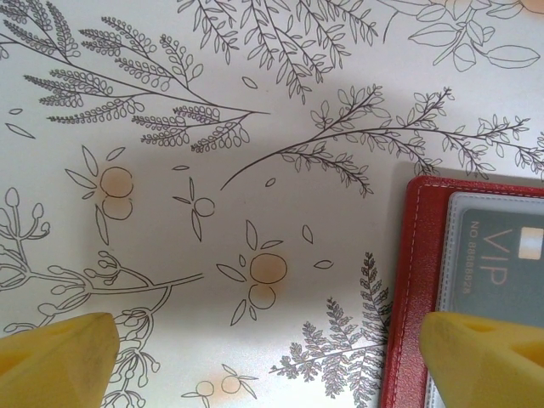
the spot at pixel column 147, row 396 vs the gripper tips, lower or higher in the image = lower
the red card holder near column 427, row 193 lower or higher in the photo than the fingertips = higher
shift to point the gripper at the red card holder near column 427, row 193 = 5.0 cm right / 2.7 cm up
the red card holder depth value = 11.1 cm
